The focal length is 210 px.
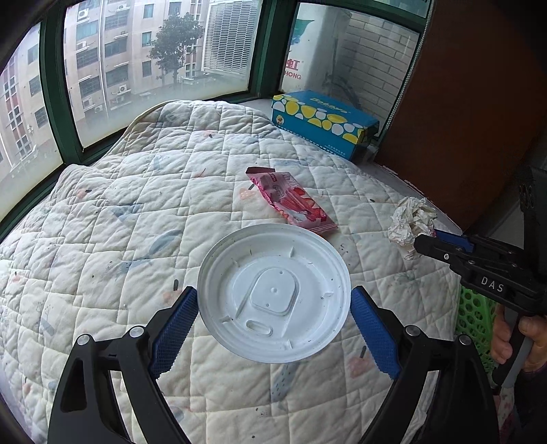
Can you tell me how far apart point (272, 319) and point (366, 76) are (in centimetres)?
119.5

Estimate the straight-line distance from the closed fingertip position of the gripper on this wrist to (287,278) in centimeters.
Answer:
1.1

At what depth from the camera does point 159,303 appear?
0.190m

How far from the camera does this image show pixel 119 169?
0.990 feet

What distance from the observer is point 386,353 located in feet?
0.219

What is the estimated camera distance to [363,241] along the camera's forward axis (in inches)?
11.11

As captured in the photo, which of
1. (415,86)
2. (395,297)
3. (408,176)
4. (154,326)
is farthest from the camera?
(408,176)

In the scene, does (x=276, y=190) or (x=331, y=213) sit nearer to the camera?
(x=276, y=190)

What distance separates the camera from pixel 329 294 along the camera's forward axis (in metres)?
0.122

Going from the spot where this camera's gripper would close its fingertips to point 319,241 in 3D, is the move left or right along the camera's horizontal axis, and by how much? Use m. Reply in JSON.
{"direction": "right", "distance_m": 0.031}

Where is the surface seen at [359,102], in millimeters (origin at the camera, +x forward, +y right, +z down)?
(901, 461, -693)

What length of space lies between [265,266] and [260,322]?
0.127 feet

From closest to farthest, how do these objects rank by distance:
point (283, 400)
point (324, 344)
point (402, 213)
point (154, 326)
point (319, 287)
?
point (154, 326) < point (324, 344) < point (319, 287) < point (283, 400) < point (402, 213)

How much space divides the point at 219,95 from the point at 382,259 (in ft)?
2.090

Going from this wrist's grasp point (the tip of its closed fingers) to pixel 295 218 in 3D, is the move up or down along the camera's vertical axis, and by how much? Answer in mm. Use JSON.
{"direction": "up", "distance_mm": 51}

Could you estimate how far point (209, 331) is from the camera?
0.341ft

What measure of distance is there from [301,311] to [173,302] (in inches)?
5.73

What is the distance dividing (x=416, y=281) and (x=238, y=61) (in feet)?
2.399

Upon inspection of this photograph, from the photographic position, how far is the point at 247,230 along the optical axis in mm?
143

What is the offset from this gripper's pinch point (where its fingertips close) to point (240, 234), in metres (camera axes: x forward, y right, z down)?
(0.011, -0.022, -0.033)

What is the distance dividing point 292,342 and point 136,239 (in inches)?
9.09

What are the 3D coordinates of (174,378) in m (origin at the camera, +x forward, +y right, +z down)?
(0.147, -0.093, 0.137)

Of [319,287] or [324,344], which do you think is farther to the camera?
[319,287]

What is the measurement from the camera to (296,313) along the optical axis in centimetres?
11.7

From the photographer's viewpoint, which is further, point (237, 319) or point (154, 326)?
point (237, 319)

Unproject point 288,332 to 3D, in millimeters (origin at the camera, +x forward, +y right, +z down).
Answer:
(110, 9, 57)

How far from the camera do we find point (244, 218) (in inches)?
10.84
